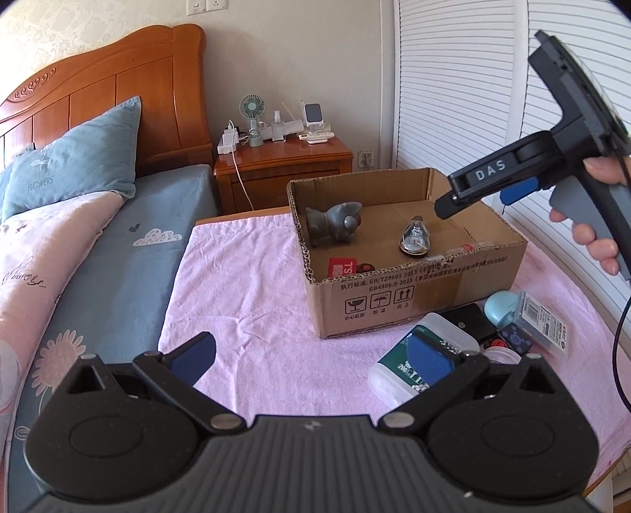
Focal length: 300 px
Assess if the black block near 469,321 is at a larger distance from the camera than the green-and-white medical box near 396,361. Yes.
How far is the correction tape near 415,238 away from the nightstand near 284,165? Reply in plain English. Just about 67.8 centimeters.
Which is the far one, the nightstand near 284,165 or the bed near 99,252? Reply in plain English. I think the nightstand.
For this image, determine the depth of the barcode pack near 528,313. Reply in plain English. Close to 24.9 centimeters.
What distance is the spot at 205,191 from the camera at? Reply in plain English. 85.6 centimeters.
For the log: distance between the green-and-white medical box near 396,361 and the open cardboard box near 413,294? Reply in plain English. It's about 7.8 centimeters.
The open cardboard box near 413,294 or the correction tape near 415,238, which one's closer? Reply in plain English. Should be the open cardboard box.
